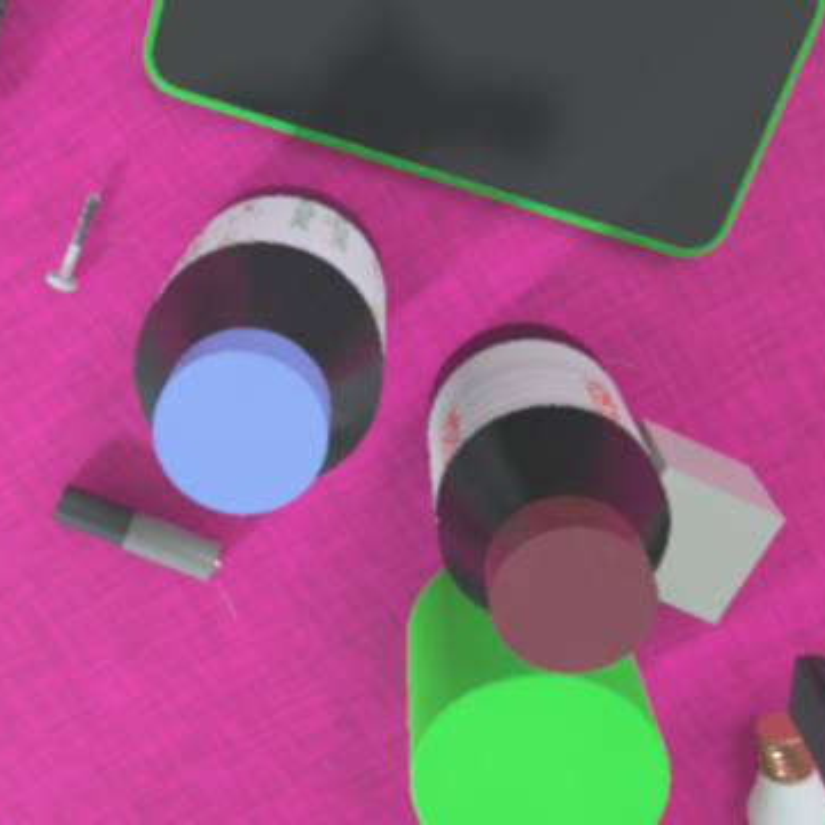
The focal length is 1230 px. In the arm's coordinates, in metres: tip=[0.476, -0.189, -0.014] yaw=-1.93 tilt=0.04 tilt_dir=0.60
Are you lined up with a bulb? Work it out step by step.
Bulb: pixel (787, 780)
Where the gripper would land: (313, 405)
Error right in the picture ~ 0.117 m
Error up in the picture ~ -0.138 m
Picture right, in the arm's axes = (cos(yaw), sin(yaw)) = (cos(-1.93), sin(-1.93)) = (-0.352, -0.936)
Picture up, in the arm's axes = (-sin(yaw), cos(yaw)) = (0.936, -0.352)
Move = error right * picture right + error up * picture up = 0.117 * (-0.352, -0.936) + (-0.138) * (0.936, -0.352) = (-0.170, -0.061) m
New position = tip + move = (0.476, -0.189) + (-0.170, -0.061) = (0.306, -0.250) m
Length of the move = sqrt((-0.170)**2 + (-0.061)**2) = 0.181 m
Lined up (within 0.02 m)? 0.181 >= 0.02, so no
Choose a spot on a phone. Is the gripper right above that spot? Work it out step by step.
Phone: pixel (514, 95)
Where the gripper would land: (313, 405)
Error right in the picture ~ 0.041 m
Error up in the picture ~ 0.040 m
Picture right, in the arm's axes = (cos(yaw), sin(yaw)) = (cos(-1.93), sin(-1.93)) = (-0.352, -0.936)
Picture up, in the arm's axes = (-sin(yaw), cos(yaw)) = (0.936, -0.352)
Move = error right * picture right + error up * picture up = 0.041 * (-0.352, -0.936) + 0.040 * (0.936, -0.352) = (0.023, -0.052) m
New position = tip + move = (0.476, -0.189) + (0.023, -0.052) = (0.499, -0.241) m
Length of the move = sqrt(0.023**2 + (-0.052)**2) = 0.057 m
Lined up (within 0.02 m)? 0.057 >= 0.02, so no
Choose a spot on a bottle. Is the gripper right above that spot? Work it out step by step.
Bottle: pixel (264, 349)
Where the gripper would land: (313, 405)
Error right in the picture ~ -0.009 m
Error up in the picture ~ 0.009 m
Picture right, in the arm's axes = (cos(yaw), sin(yaw)) = (cos(-1.93), sin(-1.93)) = (-0.352, -0.936)
Picture up, in the arm's axes = (-sin(yaw), cos(yaw)) = (0.936, -0.352)
Move = error right * picture right + error up * picture up = -0.009 * (-0.352, -0.936) + 0.009 * (0.936, -0.352) = (0.012, 0.005) m
New position = tip + move = (0.476, -0.189) + (0.012, 0.005) = (0.488, -0.184) m
Length of the move = sqrt(0.012**2 + 0.005**2) = 0.013 m
Lined up (within 0.02 m)? 0.013 < 0.02, so yes
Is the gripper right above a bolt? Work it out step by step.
Bolt: pixel (74, 248)
Where the gripper would land: (313, 405)
Error right in the picture ~ -0.064 m
Error up in the picture ~ 0.005 m
Picture right, in the arm's axes = (cos(yaw), sin(yaw)) = (cos(-1.93), sin(-1.93)) = (-0.352, -0.936)
Picture up, in the arm's axes = (-sin(yaw), cos(yaw)) = (0.936, -0.352)
Move = error right * picture right + error up * picture up = -0.064 * (-0.352, -0.936) + 0.005 * (0.936, -0.352) = (0.027, 0.058) m
New position = tip + move = (0.476, -0.189) + (0.027, 0.058) = (0.503, -0.131) m
Length of the move = sqrt(0.027**2 + 0.058**2) = 0.064 m
Lined up (within 0.02 m)? 0.064 >= 0.02, so no
